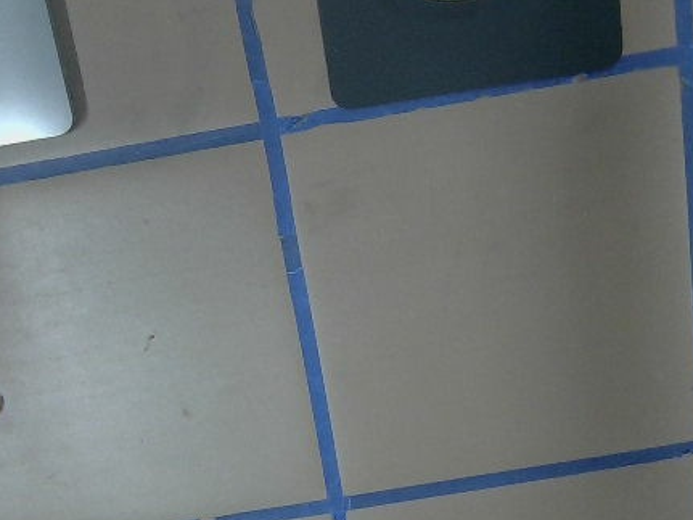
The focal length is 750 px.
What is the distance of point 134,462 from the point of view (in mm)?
466

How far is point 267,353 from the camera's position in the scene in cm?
45.6

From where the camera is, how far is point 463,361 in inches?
18.12

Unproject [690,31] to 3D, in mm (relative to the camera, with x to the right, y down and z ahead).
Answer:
(192, -128, 429)

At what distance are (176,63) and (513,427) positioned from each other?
0.298 meters

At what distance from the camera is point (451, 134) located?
436 millimetres

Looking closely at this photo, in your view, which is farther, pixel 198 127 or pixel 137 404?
pixel 137 404

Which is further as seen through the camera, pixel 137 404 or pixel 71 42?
pixel 137 404

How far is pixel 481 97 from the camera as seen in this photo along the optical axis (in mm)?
433

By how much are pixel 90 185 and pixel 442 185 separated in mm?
205

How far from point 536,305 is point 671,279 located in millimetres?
82

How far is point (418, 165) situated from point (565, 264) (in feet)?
0.350

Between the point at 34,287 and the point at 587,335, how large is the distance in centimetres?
33.6

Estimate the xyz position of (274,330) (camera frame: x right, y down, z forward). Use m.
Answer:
(-0.044, 0.043, 0.453)

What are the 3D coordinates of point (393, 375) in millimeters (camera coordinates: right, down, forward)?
(29, 72, 461)

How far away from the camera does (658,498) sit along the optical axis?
1.576 feet

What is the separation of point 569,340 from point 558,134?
0.124 metres

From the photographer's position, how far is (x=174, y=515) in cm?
47.3

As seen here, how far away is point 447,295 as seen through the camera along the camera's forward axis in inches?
17.83

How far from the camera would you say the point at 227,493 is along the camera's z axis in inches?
18.55
